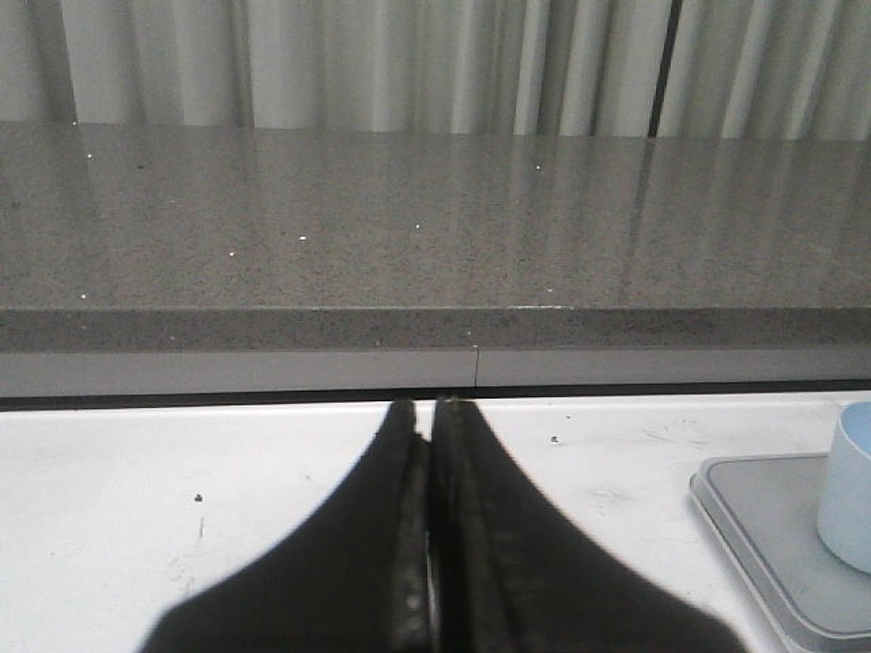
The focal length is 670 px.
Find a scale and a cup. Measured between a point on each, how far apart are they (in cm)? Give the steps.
Scale: at (760, 499), depth ≈ 44.6 cm
Cup: at (845, 504), depth ≈ 38.5 cm
Gap in the image plane ≈ 2.6 cm
Depth gap = 44.6 − 38.5 = 6.1 cm
Distance = √(gap in the image plane² + depth gap²) = √(2.6² + 6.1²) = 6.6 cm
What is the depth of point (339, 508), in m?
0.083
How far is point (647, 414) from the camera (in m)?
0.589
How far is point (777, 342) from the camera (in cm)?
59.6
